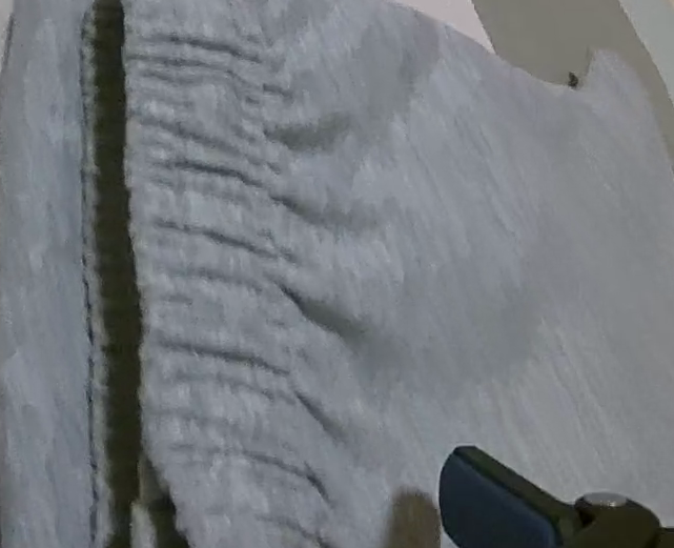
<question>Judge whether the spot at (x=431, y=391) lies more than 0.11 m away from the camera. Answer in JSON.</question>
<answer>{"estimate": true}</answer>
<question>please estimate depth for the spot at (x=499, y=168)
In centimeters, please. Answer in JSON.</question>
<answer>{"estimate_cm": 25.2}</answer>
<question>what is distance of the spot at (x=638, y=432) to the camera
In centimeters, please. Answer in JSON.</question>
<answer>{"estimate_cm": 27.1}</answer>
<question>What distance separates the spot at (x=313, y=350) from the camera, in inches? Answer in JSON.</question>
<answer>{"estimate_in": 6.7}</answer>
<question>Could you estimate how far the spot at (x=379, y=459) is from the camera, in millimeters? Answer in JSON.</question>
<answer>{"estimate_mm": 173}</answer>
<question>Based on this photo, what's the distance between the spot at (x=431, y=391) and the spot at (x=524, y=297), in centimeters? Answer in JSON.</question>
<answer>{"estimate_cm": 5.5}</answer>
